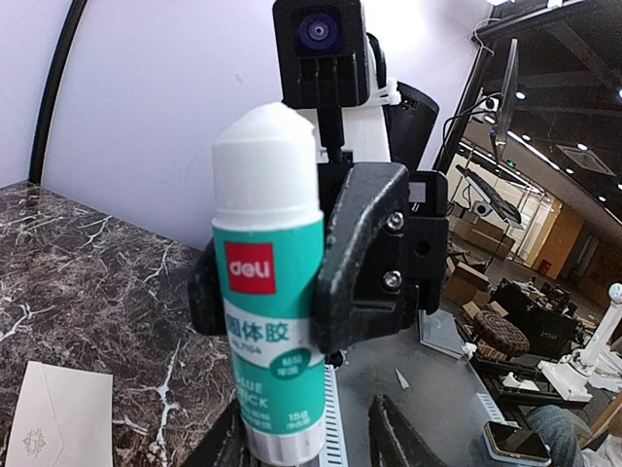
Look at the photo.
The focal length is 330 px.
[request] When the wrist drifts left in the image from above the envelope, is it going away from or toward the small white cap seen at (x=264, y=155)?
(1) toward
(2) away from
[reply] 2
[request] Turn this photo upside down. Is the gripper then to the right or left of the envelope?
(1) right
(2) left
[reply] 2
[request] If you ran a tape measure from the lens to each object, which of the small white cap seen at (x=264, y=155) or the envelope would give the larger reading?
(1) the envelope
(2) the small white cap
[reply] 1
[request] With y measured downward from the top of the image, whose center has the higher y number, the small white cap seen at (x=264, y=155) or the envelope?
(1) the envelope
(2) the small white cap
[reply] 1
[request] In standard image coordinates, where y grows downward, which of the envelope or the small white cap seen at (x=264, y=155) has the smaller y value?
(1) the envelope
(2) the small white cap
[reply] 2
